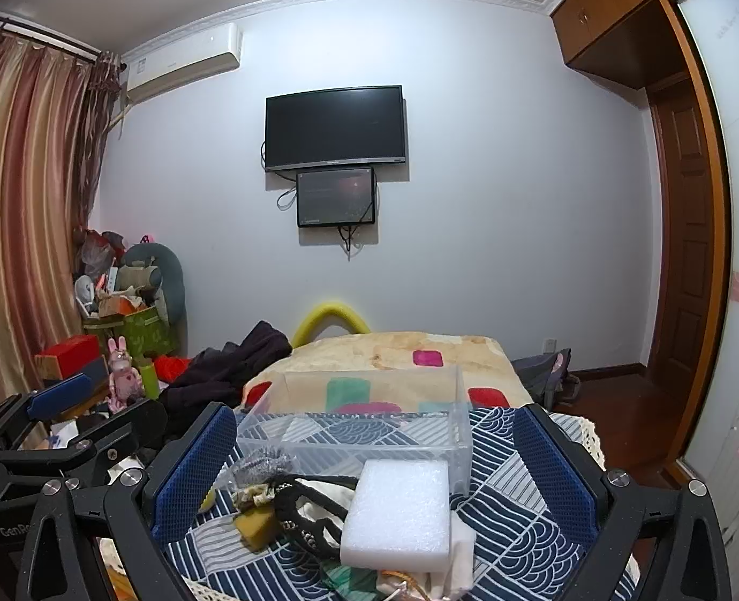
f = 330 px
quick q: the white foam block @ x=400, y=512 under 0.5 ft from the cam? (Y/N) N
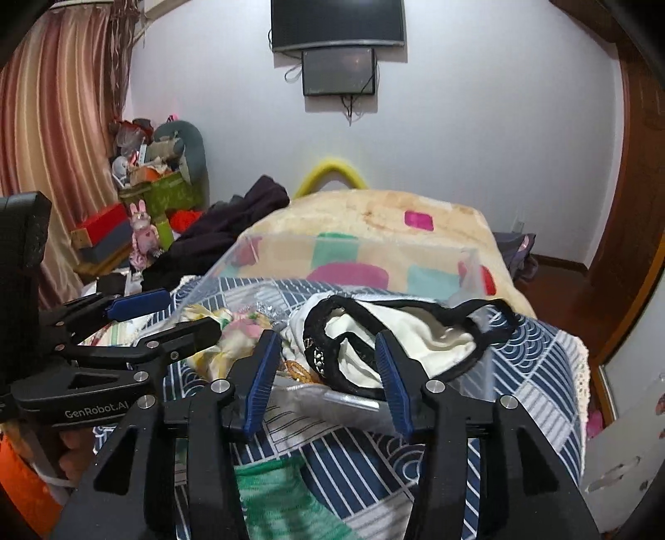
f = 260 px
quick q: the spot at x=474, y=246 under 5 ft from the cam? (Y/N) Y
